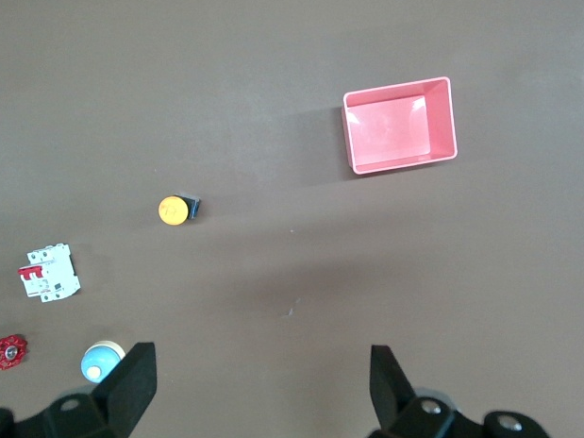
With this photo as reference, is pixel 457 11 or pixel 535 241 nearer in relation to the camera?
pixel 457 11

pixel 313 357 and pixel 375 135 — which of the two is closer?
pixel 375 135

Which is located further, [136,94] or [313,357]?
[313,357]

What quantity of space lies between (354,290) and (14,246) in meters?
0.544

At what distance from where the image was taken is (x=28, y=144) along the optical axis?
0.548m

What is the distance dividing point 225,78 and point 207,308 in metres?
0.359

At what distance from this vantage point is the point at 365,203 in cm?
57.3

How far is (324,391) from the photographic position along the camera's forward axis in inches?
24.25

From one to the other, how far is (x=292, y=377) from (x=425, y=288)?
0.873 feet

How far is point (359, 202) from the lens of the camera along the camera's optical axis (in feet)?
1.878

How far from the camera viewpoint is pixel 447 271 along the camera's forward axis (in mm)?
591

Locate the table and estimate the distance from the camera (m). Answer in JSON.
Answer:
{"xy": [260, 380], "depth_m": 0.611}

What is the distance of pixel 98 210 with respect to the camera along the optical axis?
1.852ft

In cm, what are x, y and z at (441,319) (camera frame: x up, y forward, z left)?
(-16.7, 60.2, -24.7)

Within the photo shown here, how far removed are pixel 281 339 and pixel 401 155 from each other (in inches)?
13.86

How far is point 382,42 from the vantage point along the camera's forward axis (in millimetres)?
540

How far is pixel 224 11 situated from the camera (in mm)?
530

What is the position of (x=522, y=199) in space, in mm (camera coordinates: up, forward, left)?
(31, 578, -366)
